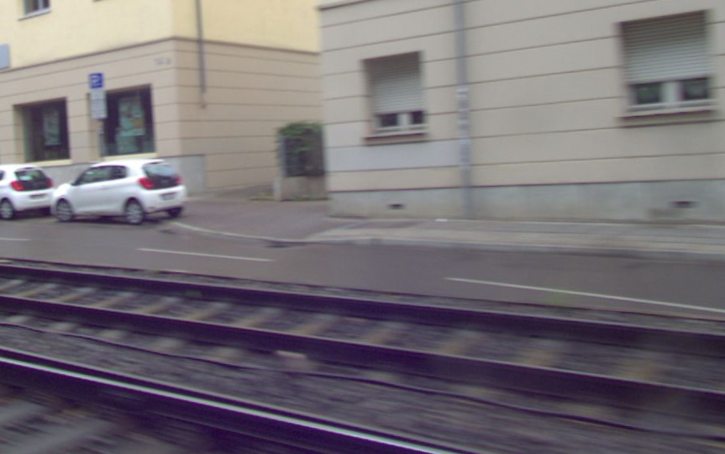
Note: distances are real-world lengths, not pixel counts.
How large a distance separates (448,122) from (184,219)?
654cm

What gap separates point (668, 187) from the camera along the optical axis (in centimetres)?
1514

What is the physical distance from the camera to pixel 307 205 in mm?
20443

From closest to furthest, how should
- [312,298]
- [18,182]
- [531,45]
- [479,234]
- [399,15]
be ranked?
[312,298] < [479,234] < [531,45] < [399,15] < [18,182]

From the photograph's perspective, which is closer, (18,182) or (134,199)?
(134,199)

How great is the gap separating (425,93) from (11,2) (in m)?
17.0

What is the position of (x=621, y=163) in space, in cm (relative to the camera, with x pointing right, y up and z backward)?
(423, 107, -1543)

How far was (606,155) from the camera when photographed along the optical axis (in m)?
15.5

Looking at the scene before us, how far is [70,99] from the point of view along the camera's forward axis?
25.6m

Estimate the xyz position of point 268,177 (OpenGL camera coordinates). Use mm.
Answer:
(-3092, 1547, -27621)

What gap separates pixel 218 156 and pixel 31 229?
7853mm

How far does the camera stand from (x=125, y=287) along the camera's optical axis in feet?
29.9

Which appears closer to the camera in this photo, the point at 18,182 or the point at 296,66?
the point at 18,182

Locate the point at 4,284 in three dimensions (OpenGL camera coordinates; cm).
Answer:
(-439, -73, -982)

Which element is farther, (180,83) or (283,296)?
(180,83)

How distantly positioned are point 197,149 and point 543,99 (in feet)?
38.3

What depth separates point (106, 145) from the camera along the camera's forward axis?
26048 mm

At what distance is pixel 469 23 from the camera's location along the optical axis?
16.3m

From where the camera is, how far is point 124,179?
61.9 ft

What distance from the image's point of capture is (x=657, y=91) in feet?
51.1

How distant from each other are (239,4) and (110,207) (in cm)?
1007

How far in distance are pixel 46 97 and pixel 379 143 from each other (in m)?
13.9

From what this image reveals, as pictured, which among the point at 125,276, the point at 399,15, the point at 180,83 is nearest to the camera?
the point at 125,276
